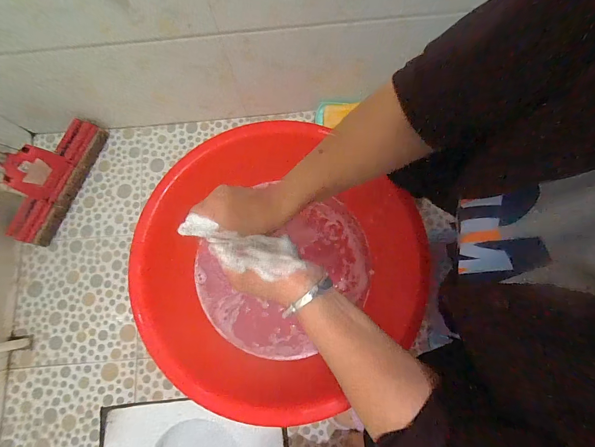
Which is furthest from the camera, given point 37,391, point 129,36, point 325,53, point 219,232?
point 37,391

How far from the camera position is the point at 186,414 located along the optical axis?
0.667 m

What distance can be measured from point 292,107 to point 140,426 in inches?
32.42

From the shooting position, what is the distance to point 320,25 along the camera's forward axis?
0.540 metres

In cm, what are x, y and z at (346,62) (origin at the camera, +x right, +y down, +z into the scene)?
(10.4, -34.4, 62.7)

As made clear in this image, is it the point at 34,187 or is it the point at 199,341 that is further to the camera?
the point at 34,187

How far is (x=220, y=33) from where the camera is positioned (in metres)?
0.534

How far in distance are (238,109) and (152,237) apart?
39.1 centimetres

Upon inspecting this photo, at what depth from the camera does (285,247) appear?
0.327 m

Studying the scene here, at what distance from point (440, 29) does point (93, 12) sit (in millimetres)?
614

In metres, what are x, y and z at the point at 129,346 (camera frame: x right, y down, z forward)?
(-0.393, 0.287, 0.687)

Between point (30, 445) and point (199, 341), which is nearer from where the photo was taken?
point (199, 341)

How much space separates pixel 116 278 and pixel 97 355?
0.178 metres

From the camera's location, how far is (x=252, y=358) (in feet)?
2.071

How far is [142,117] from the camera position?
0.747m

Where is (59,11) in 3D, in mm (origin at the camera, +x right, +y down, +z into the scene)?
(-379, -337, 468)

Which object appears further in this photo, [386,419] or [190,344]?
[190,344]

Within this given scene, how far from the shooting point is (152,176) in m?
0.766

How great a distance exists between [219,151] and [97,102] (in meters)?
0.351

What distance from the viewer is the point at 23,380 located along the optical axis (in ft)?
2.187

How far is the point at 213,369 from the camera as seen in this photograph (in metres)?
0.537

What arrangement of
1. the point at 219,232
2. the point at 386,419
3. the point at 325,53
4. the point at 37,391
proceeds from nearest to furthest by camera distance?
the point at 386,419 < the point at 219,232 < the point at 325,53 < the point at 37,391
